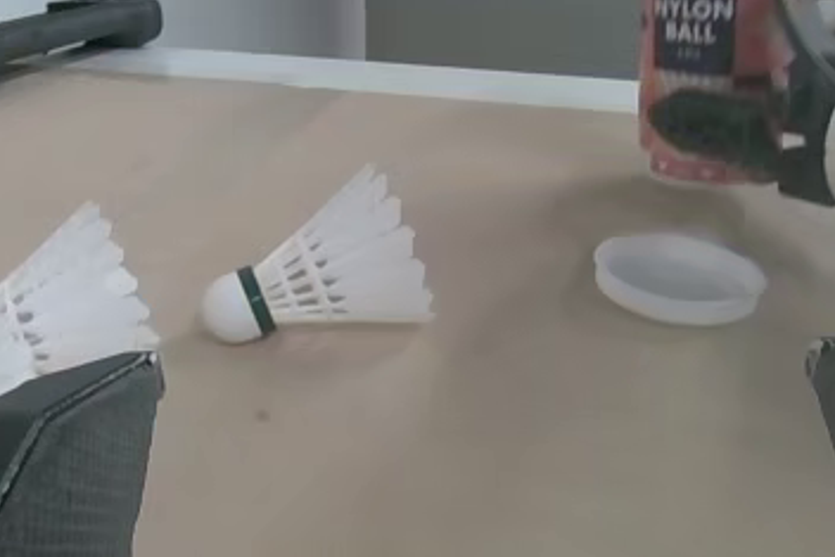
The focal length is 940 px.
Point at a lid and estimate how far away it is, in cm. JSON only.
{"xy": [681, 280], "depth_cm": 37.2}
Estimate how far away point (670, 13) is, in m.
0.430
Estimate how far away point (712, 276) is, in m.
0.379
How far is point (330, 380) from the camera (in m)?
0.308
